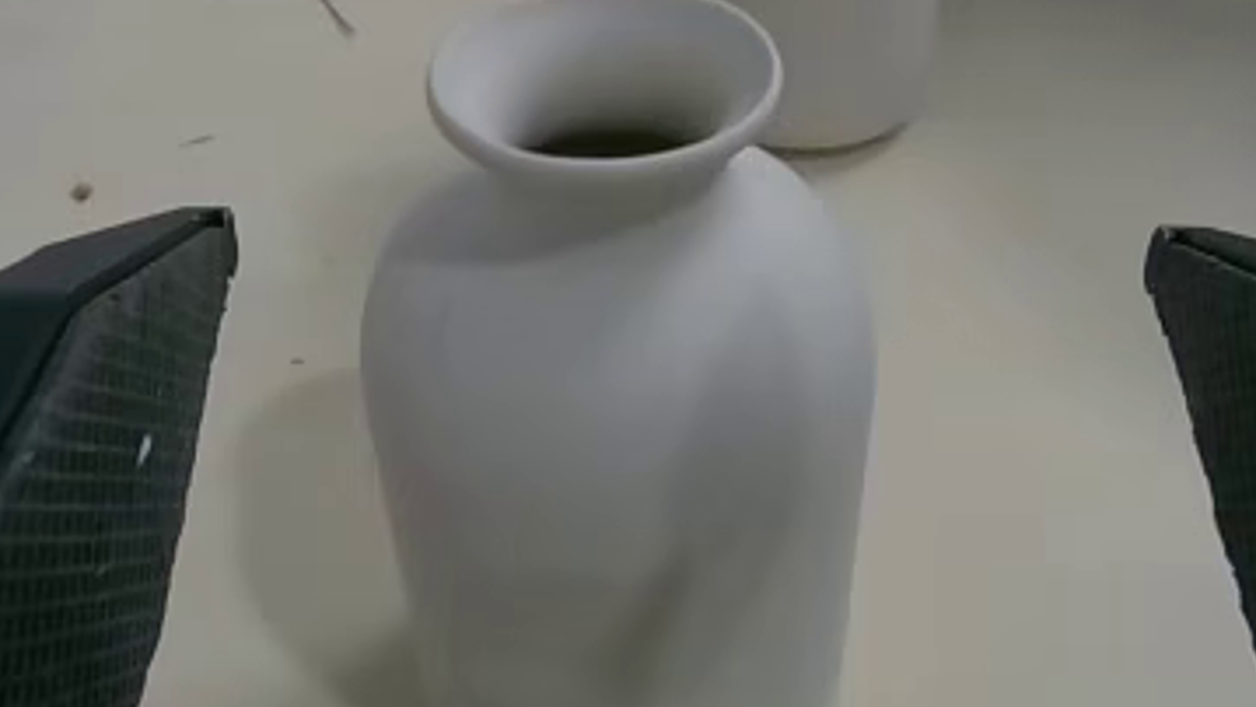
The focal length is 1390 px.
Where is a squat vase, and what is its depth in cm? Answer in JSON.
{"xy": [614, 488], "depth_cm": 17.3}
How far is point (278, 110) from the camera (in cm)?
40.1
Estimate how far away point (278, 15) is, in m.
0.449
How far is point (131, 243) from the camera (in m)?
0.087
